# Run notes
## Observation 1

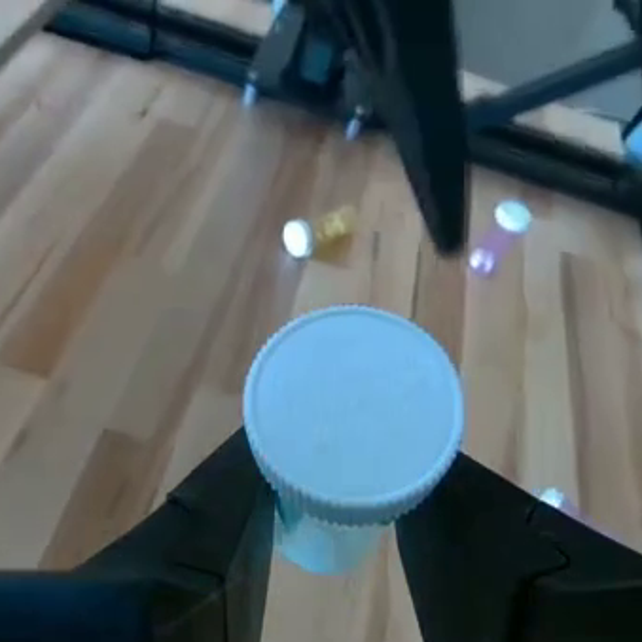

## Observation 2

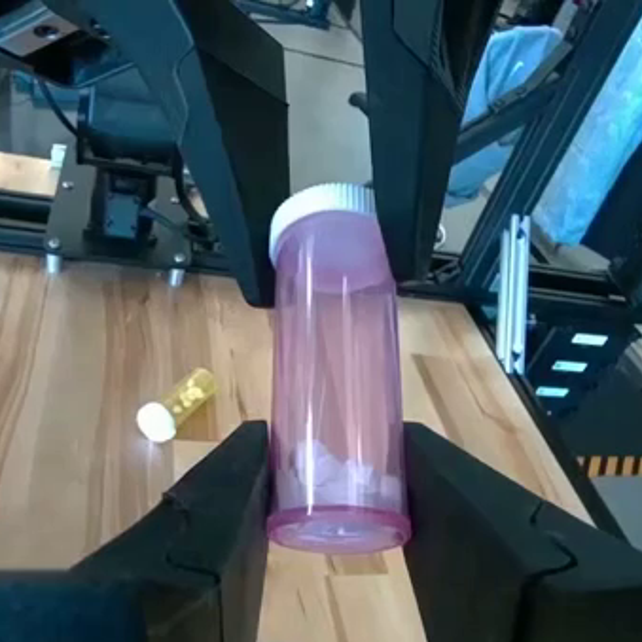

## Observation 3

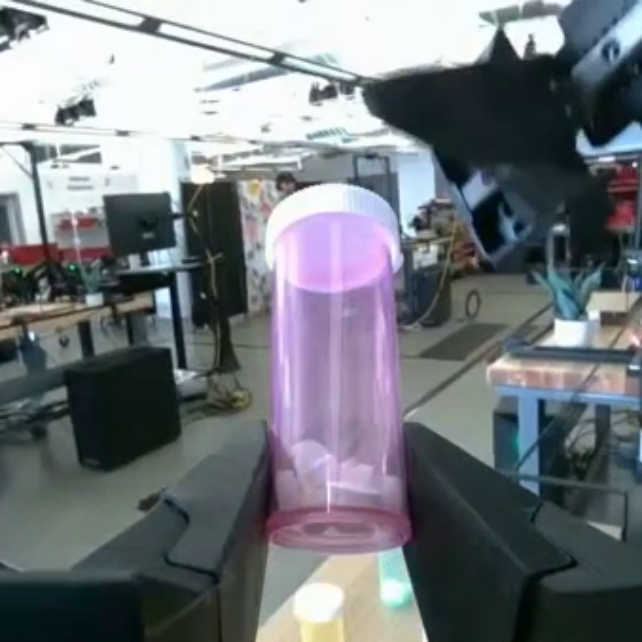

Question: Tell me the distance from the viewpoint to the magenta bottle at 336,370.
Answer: ~9.9 cm

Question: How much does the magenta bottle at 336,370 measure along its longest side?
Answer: ~6.5 cm

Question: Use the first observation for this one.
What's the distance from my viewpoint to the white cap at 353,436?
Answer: ~7.4 cm

